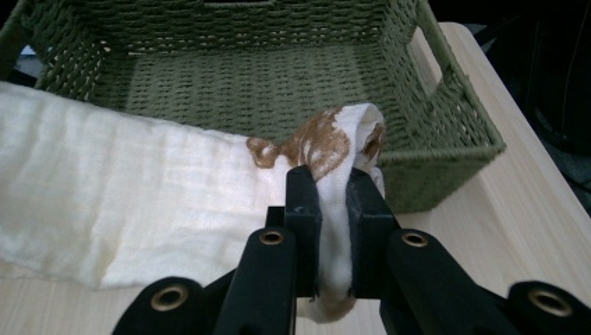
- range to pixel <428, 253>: 65 mm
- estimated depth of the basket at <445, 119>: 269 mm
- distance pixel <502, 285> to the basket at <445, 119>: 160 mm
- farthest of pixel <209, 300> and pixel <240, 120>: pixel <240, 120>
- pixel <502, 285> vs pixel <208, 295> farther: pixel <502, 285>
